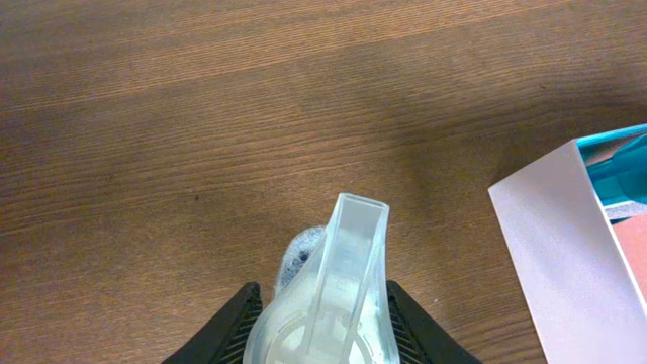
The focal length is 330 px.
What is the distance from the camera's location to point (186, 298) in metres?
0.234

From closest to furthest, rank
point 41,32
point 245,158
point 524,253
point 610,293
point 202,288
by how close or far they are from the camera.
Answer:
point 610,293 < point 524,253 < point 202,288 < point 245,158 < point 41,32

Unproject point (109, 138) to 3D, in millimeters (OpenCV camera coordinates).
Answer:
(-180, -38, 274)

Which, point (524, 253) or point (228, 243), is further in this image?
point (228, 243)

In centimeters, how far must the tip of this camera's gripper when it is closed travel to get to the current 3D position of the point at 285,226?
15.2

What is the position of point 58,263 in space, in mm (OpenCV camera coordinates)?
(-202, 61, 247)

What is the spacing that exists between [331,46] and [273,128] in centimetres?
9.1

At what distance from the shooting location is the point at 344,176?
253 mm

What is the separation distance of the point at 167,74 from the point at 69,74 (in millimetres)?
93

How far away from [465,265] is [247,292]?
19.1cm

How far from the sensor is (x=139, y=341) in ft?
0.749

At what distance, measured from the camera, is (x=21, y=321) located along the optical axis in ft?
0.776

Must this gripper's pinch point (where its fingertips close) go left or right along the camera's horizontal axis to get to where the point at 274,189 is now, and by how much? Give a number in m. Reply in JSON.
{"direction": "left", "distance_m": 0.037}

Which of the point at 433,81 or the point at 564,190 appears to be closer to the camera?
the point at 564,190

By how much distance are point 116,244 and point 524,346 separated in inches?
11.75

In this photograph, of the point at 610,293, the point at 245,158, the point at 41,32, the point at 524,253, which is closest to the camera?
the point at 610,293

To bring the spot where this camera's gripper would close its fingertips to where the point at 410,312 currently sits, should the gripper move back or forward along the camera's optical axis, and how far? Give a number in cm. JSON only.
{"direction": "back", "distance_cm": 2.3}

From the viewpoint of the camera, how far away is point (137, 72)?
290mm

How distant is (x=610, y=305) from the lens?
5.80 inches

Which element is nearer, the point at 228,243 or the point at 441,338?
the point at 441,338

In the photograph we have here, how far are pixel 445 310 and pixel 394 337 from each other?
168 mm

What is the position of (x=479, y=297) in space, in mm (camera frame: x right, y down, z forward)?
(107, 79, 224)

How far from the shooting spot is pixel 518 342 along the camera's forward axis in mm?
215

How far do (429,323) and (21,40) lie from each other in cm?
42.3

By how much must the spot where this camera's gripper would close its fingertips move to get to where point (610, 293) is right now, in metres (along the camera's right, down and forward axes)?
(0.130, 0.016, 0.051)

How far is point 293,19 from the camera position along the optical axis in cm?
29.6

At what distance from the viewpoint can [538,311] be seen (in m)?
0.207
